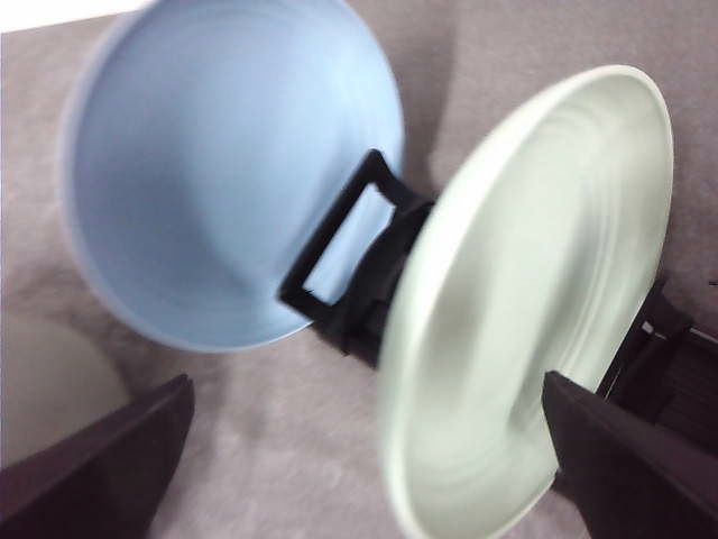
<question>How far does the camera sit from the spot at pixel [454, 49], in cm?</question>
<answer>39.4 centimetres</answer>
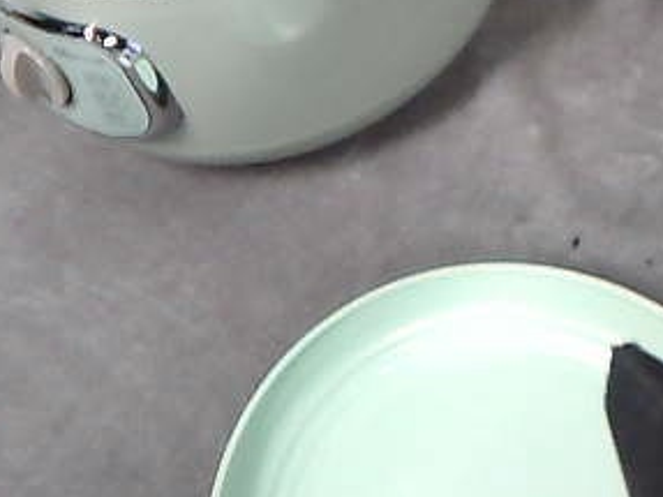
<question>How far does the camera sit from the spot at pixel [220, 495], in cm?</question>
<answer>38.7 centimetres</answer>
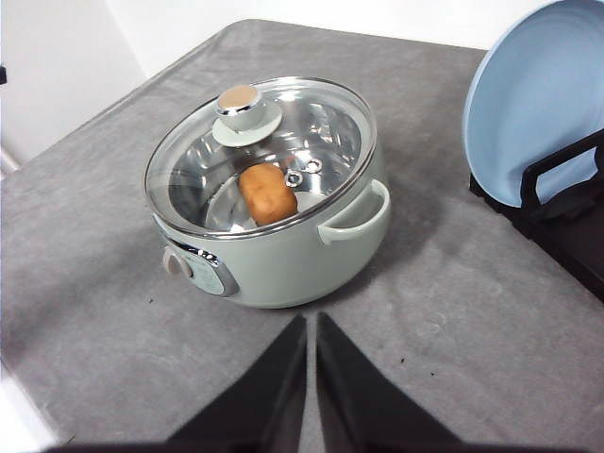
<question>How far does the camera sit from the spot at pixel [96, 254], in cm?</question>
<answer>58.4 centimetres</answer>
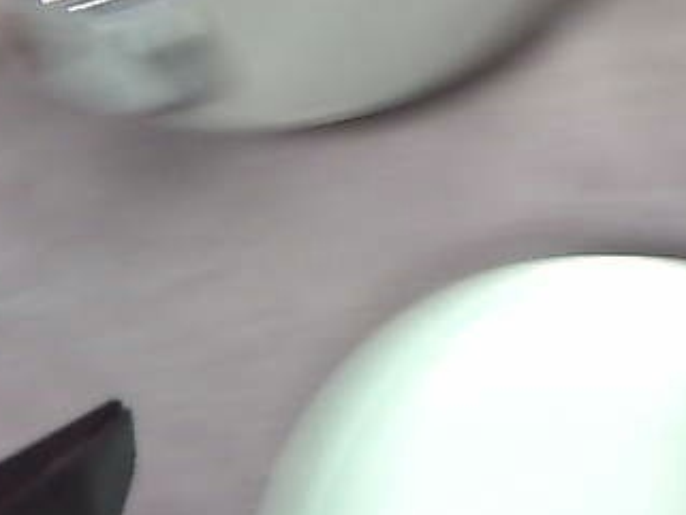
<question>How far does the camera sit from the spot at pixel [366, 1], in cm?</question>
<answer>29.0 centimetres</answer>
